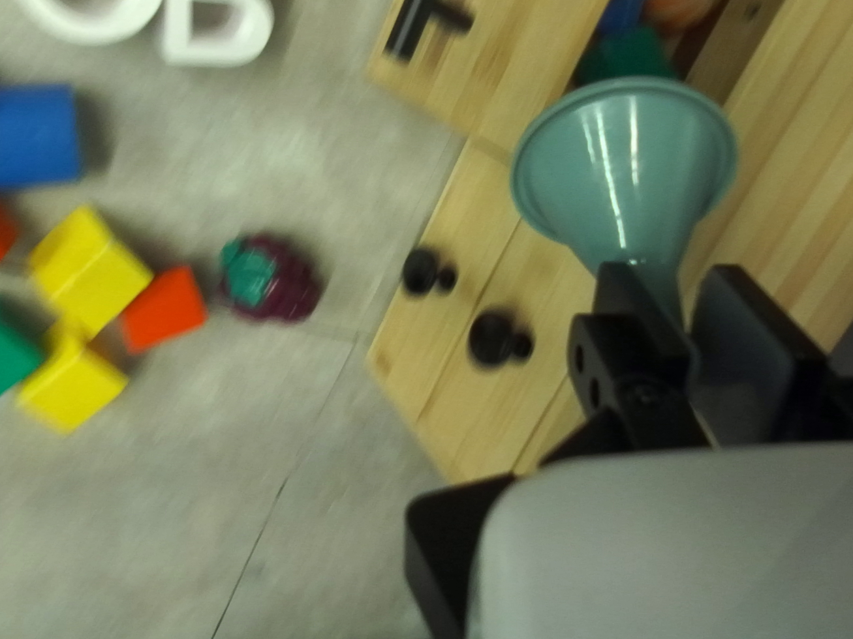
How wide is the funnel near (623,152), for grasping purposes? Answer in centimetres. Format: JSON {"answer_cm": 4.7}
what depth is the funnel near (623,152) at
Answer in centimetres. Format: JSON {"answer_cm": 16.3}
